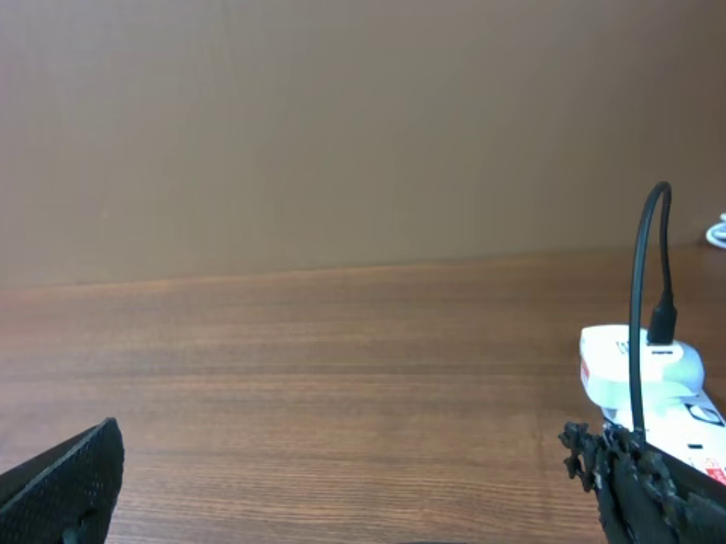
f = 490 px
Between the spot at x=148, y=333 and the spot at x=236, y=440, the nearer to the camera turns out to be the spot at x=236, y=440.
In camera coordinates, the spot at x=112, y=265 has a depth of 708 millimetres.
The spot at x=604, y=50 and the spot at x=356, y=500 differ in depth, and the closer of them is the spot at x=356, y=500.
Measured from the camera, the spot at x=569, y=393 is 376 millimetres away.
